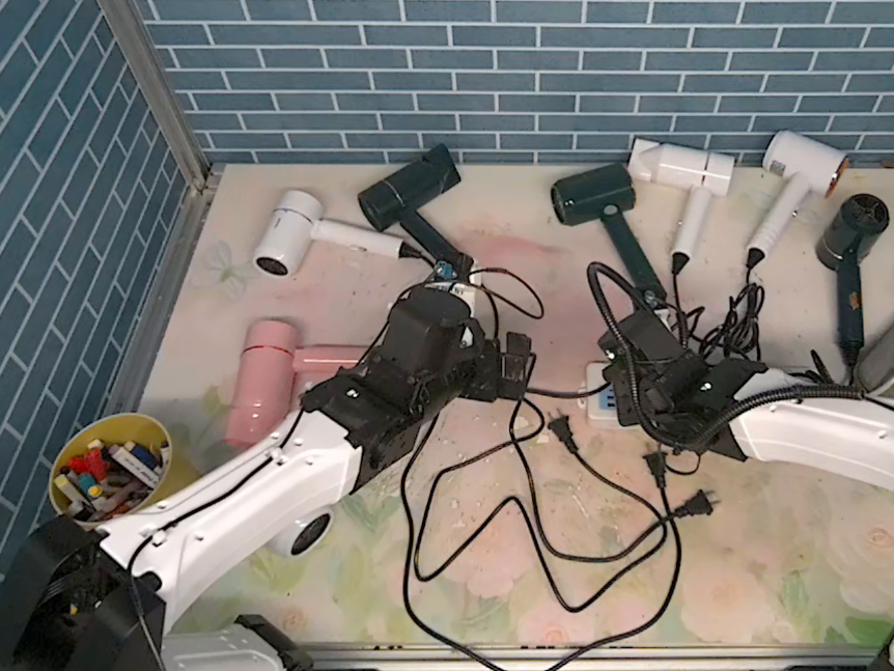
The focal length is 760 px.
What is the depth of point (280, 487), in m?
0.52
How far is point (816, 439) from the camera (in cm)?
56.4
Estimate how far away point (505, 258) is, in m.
1.13
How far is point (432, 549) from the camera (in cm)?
85.5
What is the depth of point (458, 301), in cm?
68.3
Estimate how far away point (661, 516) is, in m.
0.88
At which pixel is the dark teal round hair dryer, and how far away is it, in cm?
(859, 218), 102.7 cm
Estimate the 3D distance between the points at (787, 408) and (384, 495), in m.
0.51
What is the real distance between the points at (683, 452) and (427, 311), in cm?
25.0
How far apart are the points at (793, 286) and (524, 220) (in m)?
0.41
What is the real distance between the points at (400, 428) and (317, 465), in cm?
8.2
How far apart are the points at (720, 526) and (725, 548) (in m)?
0.03
